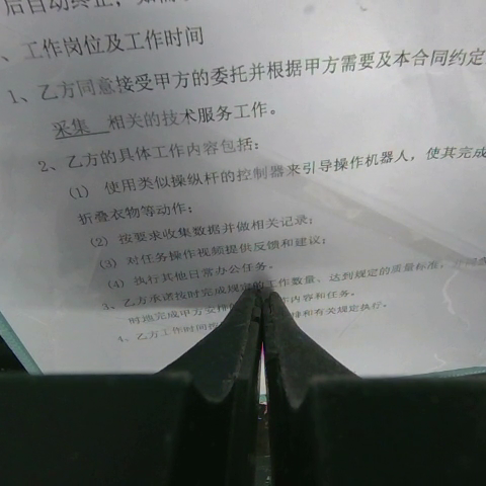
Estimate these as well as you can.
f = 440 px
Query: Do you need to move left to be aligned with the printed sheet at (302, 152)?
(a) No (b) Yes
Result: a
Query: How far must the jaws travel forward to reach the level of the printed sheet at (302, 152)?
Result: 10 mm
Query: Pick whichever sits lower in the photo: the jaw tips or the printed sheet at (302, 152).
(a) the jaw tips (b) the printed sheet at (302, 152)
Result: a
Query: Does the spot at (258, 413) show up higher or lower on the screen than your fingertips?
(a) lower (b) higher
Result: a
